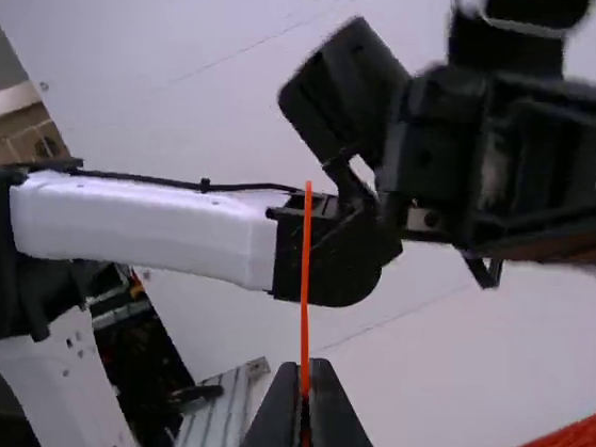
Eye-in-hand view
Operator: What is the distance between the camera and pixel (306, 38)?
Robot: ~76.1 cm
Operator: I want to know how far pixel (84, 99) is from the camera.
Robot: ~77.0 cm
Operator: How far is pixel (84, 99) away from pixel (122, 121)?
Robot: ~7.5 cm
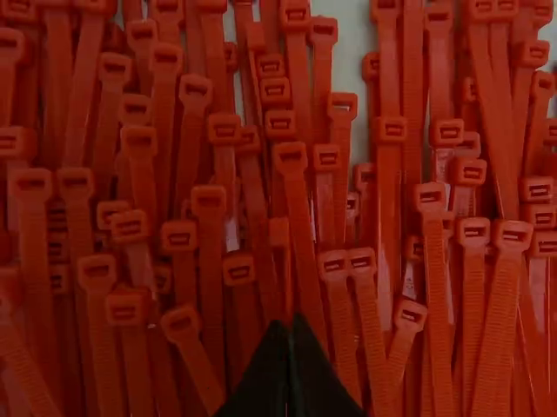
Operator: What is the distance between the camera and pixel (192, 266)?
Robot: ~9.3 cm
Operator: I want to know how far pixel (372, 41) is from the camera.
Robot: ~11.2 cm
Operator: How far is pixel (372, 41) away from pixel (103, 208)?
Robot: ~9.8 cm
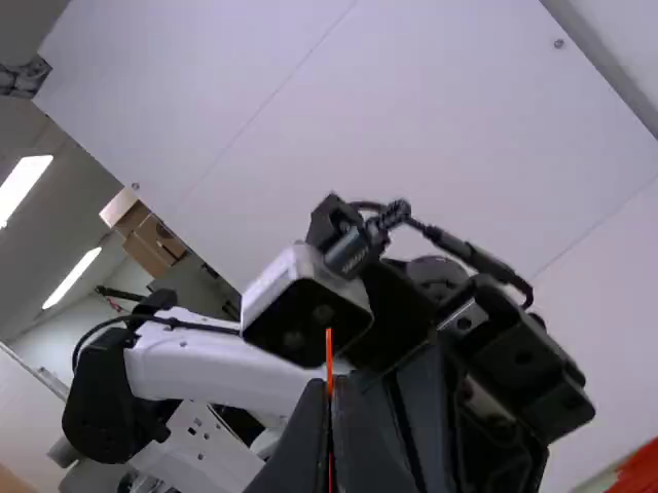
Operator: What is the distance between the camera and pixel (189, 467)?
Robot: ~33.8 cm
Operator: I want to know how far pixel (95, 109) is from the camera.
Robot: ~77.3 cm
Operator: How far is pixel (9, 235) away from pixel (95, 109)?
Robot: ~307.5 cm
